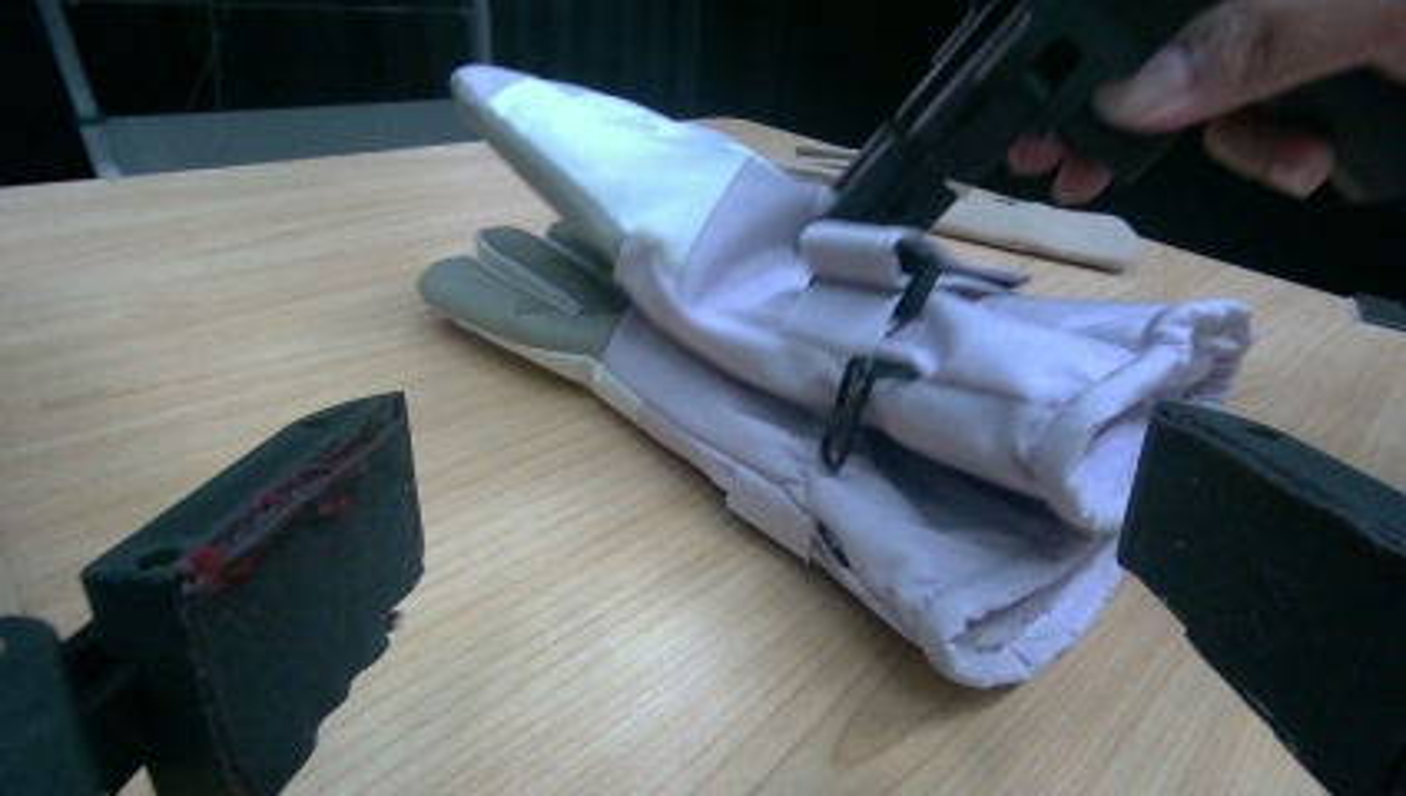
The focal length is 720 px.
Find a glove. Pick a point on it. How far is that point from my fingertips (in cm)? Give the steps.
Where the fingertips would meet: pixel (764, 446), depth ≈ 11.4 cm
Glove: pixel (989, 582), depth ≈ 15.0 cm
Ahead = object depth - fingertip depth = 15.0 - 11.4 = 3.6 cm
Right of the fingertips ≈ 5.0 cm
Down from the fingertips ≈ 3.1 cm
Distance = √(ahead² + right² + down²) = √(3.6² + 5.0² + 3.1²) = 6.9 cm
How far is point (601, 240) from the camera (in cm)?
20.5
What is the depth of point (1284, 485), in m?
0.070
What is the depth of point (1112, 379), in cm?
14.4
